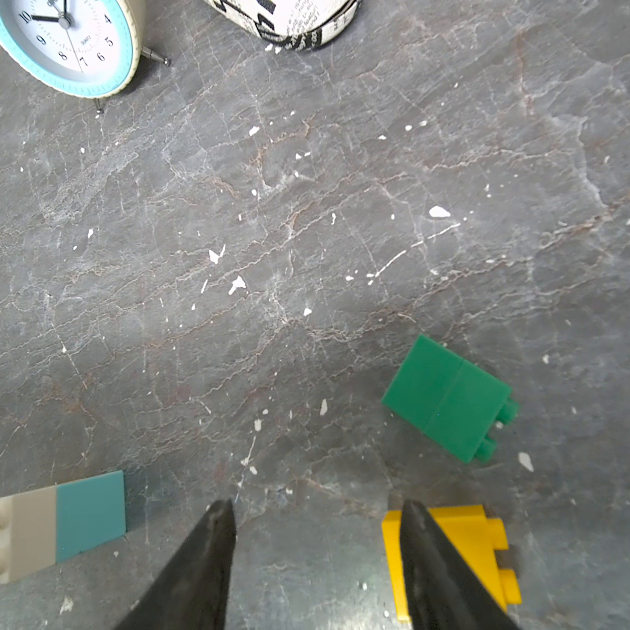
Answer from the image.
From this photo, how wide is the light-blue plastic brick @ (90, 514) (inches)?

1.4 in

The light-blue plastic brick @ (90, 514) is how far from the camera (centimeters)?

18.2 cm

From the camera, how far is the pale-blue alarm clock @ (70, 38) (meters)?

0.222 m

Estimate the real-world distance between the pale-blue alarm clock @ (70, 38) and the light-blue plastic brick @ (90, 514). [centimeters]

26.4 cm

